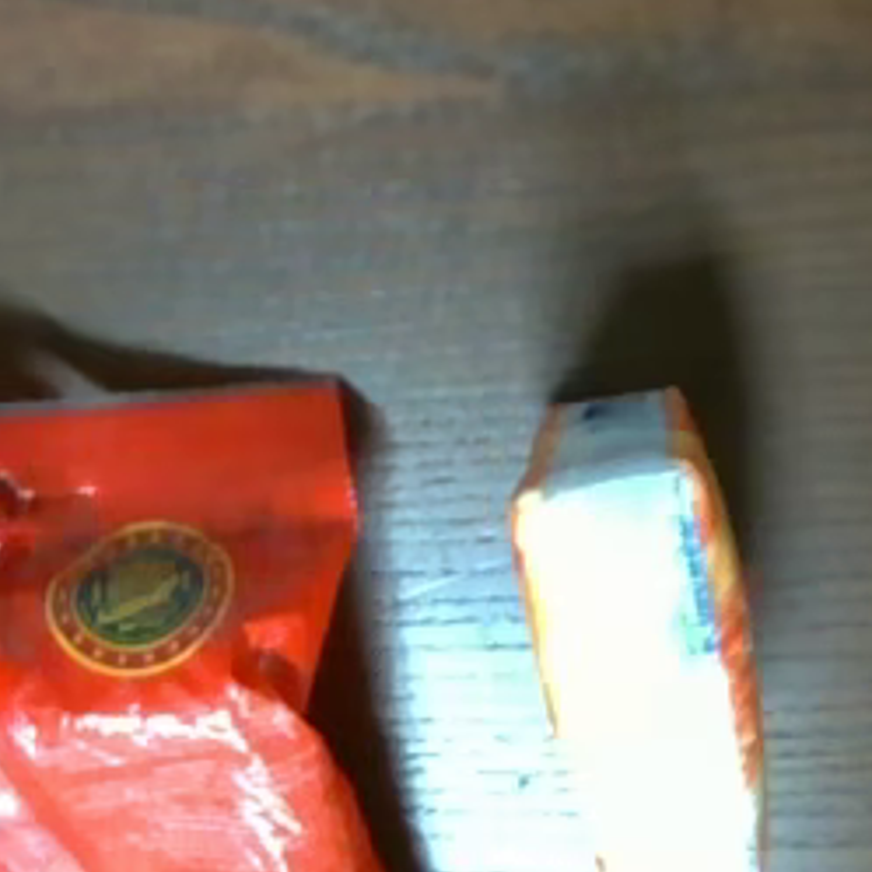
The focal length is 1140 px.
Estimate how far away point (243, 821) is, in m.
0.191
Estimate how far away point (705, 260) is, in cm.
19.4
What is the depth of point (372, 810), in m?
0.233
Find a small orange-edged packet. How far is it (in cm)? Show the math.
Location: (632, 572)
Endpoints: (544, 678), (746, 638)
Size in pixels = sqrt((746 - 544)^2 + (678 - 638)^2) = 206 px
Physical size ≈ 3.0 cm
Depth = focal length * physical size / size in pixels = 1140 * 3.0 / 206 = 16.6 cm
